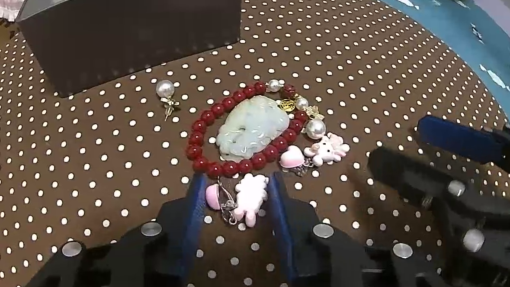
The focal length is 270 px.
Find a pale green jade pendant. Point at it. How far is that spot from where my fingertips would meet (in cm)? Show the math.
Where the fingertips would meet: at (239, 182), depth ≈ 13.1 cm
Pale green jade pendant: at (254, 132), depth ≈ 14.1 cm
Ahead = object depth - fingertip depth = 14.1 - 13.1 = 1.0 cm
Right of the fingertips ≈ 0.8 cm
Down from the fingertips ≈ -2.5 cm
Straight-line distance = √(ahead² + right² + down²) = √(1.0² + 0.8² + (-2.5)²) = 2.8 cm
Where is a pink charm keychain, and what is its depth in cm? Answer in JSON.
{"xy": [248, 200], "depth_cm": 12.1}
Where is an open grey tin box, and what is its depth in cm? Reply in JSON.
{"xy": [134, 4], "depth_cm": 13.6}
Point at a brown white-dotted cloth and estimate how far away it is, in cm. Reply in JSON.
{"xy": [324, 30], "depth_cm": 21.1}
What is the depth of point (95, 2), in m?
0.123
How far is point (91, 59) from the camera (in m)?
0.149
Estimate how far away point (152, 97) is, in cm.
16.2
